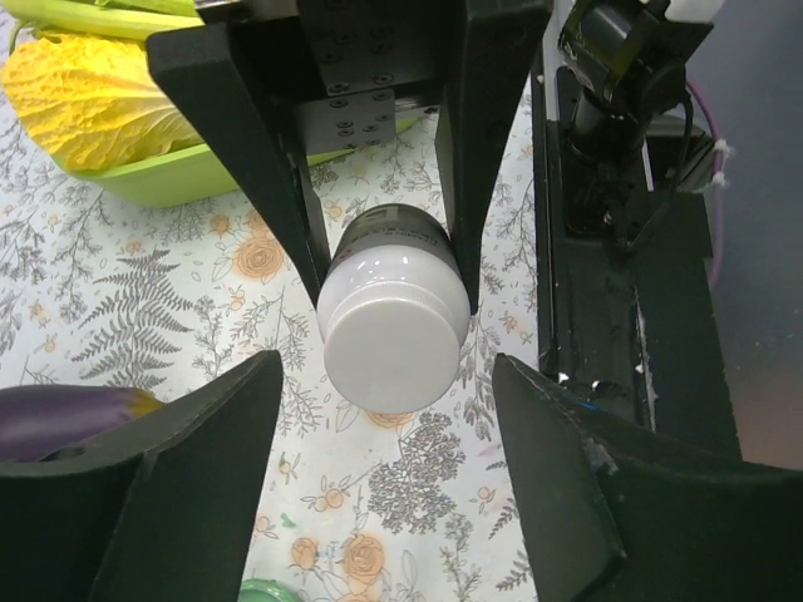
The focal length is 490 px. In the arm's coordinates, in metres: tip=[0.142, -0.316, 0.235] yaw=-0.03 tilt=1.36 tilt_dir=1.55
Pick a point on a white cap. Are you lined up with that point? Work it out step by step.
White cap: pixel (397, 331)
Going straight down, the gripper lands at: (387, 364)
Error right in the image ~ 0.004 m
Error up in the image ~ 0.003 m
Image right, in the arm's axes = (cos(yaw), sin(yaw)) = (cos(-0.03), sin(-0.03)) = (1.000, -0.030)
Image up, in the arm's axes = (-sin(yaw), cos(yaw)) = (0.030, 1.000)
Move = error right * image right + error up * image up = 0.004 * (1.000, -0.030) + 0.003 * (0.030, 1.000) = (0.004, 0.003) m
Target = tip + move = (0.142, -0.316) + (0.004, 0.003) = (0.146, -0.313) m
Length of the move = sqrt(0.004**2 + 0.003**2) = 0.005 m
Lined up (within 0.02 m)? 0.005 < 0.02, so yes
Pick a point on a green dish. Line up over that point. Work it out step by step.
Green dish: pixel (182, 176)
Going straight down, the gripper lands at: (387, 364)
Error right in the image ~ -0.182 m
Error up in the image ~ 0.227 m
Image right, in the arm's axes = (cos(yaw), sin(yaw)) = (cos(-0.03), sin(-0.03)) = (1.000, -0.030)
Image up, in the arm's axes = (-sin(yaw), cos(yaw)) = (0.030, 1.000)
Move = error right * image right + error up * image up = -0.182 * (1.000, -0.030) + 0.227 * (0.030, 1.000) = (-0.175, 0.232) m
Target = tip + move = (0.142, -0.316) + (-0.175, 0.232) = (-0.033, -0.084) m
Length of the move = sqrt((-0.175)**2 + 0.232**2) = 0.291 m
Already lined up (within 0.02 m)? 0.291 >= 0.02, so no
